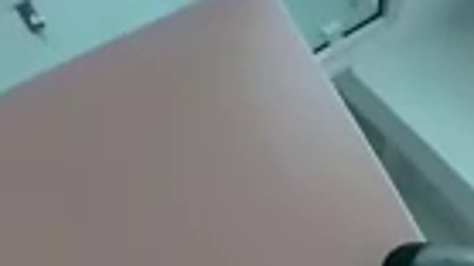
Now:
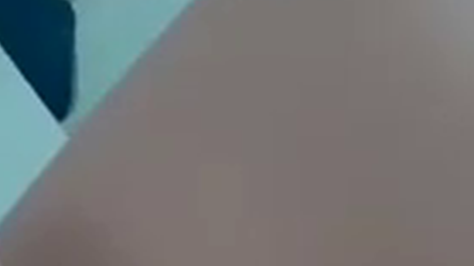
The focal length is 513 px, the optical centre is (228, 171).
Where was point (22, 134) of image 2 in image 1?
out of view
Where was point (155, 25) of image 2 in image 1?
[31, 74]
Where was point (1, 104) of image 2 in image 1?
out of view
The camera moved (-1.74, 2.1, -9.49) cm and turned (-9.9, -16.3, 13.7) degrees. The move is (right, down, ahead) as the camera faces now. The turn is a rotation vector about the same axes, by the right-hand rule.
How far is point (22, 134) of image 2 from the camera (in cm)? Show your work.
Match in image 1: out of view, so can't triangulate
Depth ≈ 49.9 cm
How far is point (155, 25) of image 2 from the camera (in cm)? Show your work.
Match in image 1: (31, 74)
Lens distortion: too large to triangulate
Depth ≈ 224.8 cm
